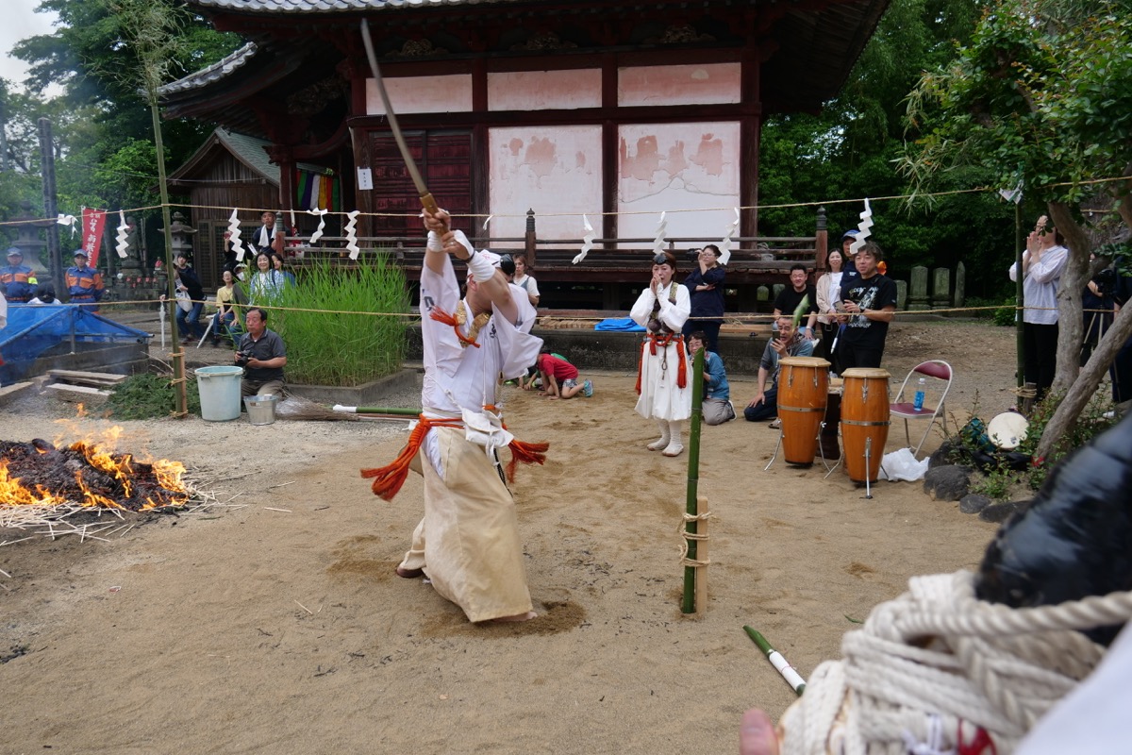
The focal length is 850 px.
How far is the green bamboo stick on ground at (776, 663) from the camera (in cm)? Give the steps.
Edge pixels: (745, 625), (802, 692)
Actual size ~ 34.0 cm
Apparent size = sqrt((802 - 745)**2 + (692 - 625)**2) = 88 px
Depth = focal length * actual size / apparent size = 850 * 34.0 / 88 = 328.4 cm
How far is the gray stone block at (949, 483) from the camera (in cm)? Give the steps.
Edge pixels: (923, 482), (970, 482)
Actual size ~ 30.8 cm
Apparent size = 970 - 923 = 47 px
Depth = focal length * actual size / apparent size = 850 * 30.8 / 47 = 557.0 cm
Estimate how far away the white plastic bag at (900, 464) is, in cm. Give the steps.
Edge pixels: (880, 464), (928, 464)
Actual size ~ 34.2 cm
Apparent size = 928 - 880 = 48 px
Depth = focal length * actual size / apparent size = 850 * 34.2 / 48 = 605.6 cm
